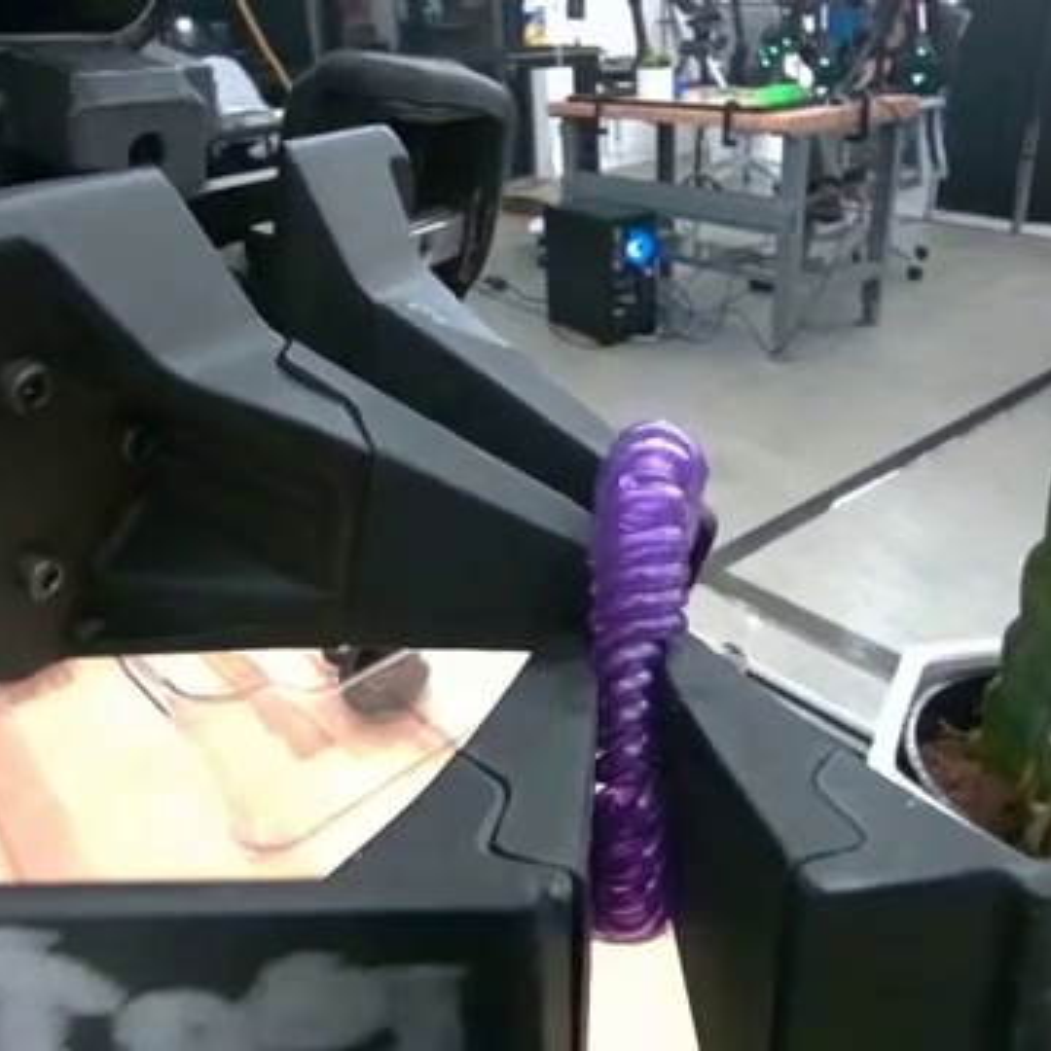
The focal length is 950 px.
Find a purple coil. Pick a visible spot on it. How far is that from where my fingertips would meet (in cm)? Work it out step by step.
Where the fingertips would meet: at (637, 680), depth ≈ 10.9 cm
Purple coil: at (649, 497), depth ≈ 10.3 cm
Ahead = object depth − fingertip depth = 10.3 − 10.9 = -0.6 cm
Right of the fingertips ≈ 0.1 cm
Down from the fingertips ≈ -2.1 cm
Straight-line distance = √(ahead² + right² + down²) = √((-0.6)² + 0.1² + (-2.1)²) = 2.2 cm
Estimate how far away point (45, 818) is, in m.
0.50
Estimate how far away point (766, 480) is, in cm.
276.6
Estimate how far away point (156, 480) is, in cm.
11.7
